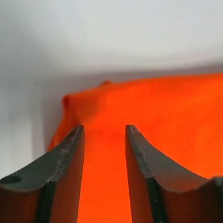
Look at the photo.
**Quick check: fingertips to the orange cloth @ (170, 112), along the approach axis, how far? Use cm. Roughly is fine. Number only.**
5

**Do you need to move left to be aligned with the orange cloth @ (170, 112)?**
no

